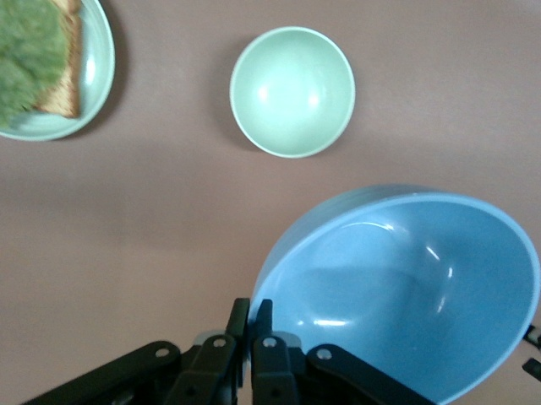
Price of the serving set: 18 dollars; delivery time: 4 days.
The bowl @ 406,287 and the spot at pixel 366,66: distance? Answer: 30.9 centimeters.
What is the depth value of the spot at pixel 327,89? Answer: 38.4 centimeters.
Along the viewing direction, how far away is the bowl @ 406,287? Answer: 19.2 centimeters.
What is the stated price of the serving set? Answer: The stated price of the serving set is 18 dollars.
Checking: how far is the spot at pixel 19,364 from my camera right now? Answer: 47.5 centimeters.
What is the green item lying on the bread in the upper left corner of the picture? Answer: A leafy green, resembling lettuce.
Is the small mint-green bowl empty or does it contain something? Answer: The small mint-green bowl is empty.
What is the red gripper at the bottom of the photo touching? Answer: The gripper is black rather than red, and it is at the rim of the large blue bowl.
